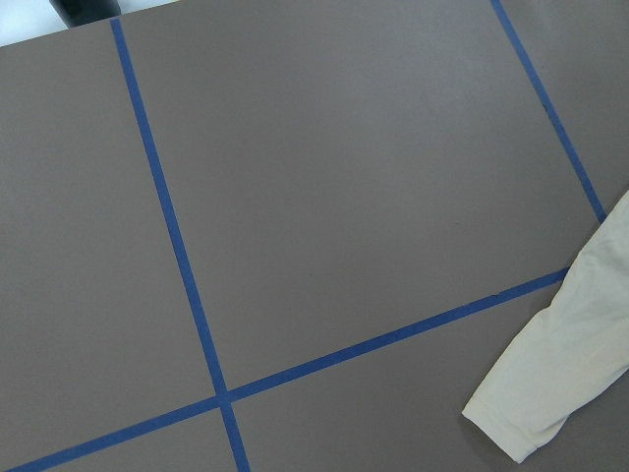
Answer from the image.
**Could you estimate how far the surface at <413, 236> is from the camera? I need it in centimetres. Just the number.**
43.7

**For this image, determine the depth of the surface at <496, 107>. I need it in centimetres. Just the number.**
47.4

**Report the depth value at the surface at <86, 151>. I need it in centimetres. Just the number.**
43.9

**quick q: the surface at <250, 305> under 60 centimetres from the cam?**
yes

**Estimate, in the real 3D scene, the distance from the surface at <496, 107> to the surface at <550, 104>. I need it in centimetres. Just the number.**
5.9

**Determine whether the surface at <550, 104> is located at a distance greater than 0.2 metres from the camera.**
yes

